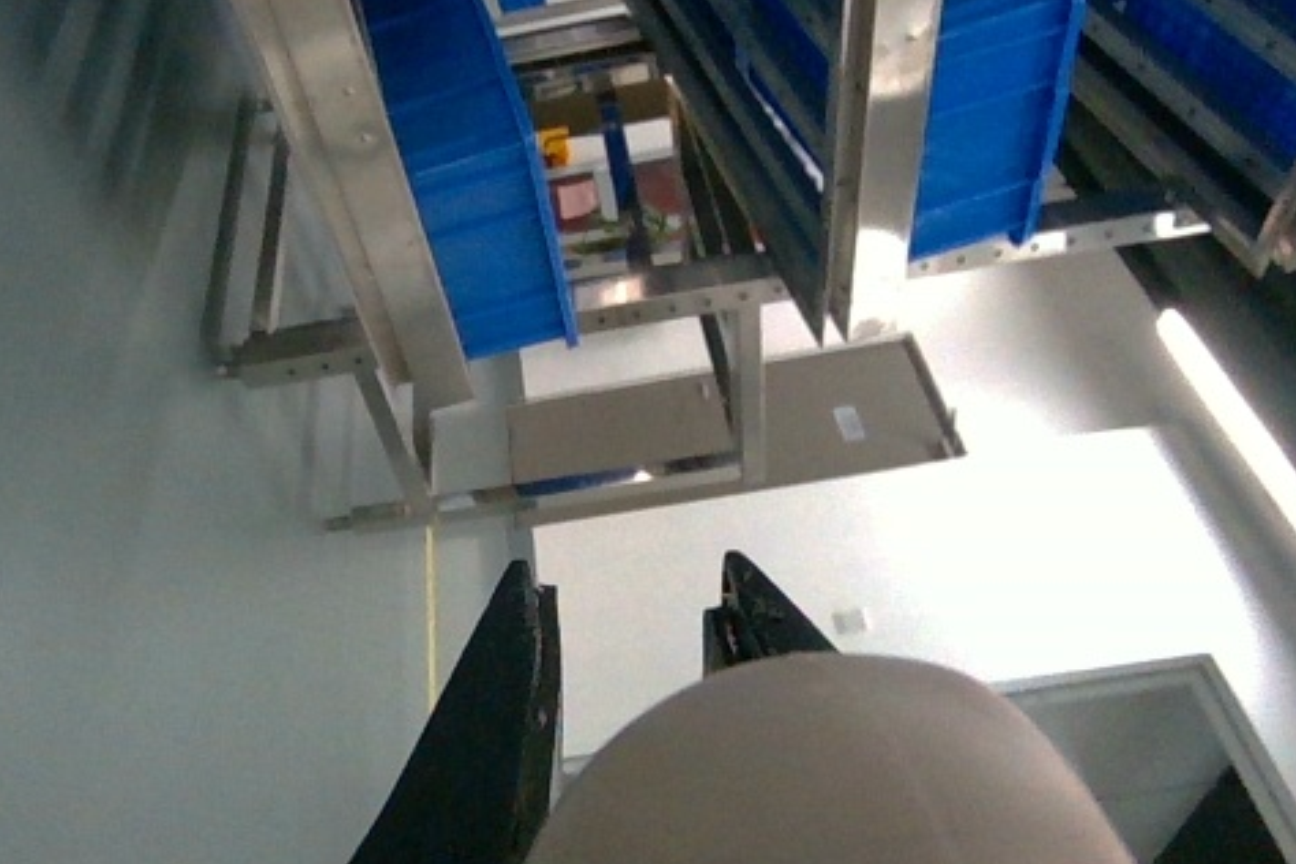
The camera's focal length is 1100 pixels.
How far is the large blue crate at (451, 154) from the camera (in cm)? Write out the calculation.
Physical size ≈ 14.1 cm
Endpoints: (404, 169), (530, 131)
Apparent size = √((530 − 404)² + (169 − 131)²) = 132 px
Distance from the camera = focal length × physical size ÷ apparent size = 1100 × 14.1 ÷ 132 = 117.5 cm
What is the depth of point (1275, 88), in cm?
128.5
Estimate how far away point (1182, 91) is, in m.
1.421
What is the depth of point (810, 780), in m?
0.075
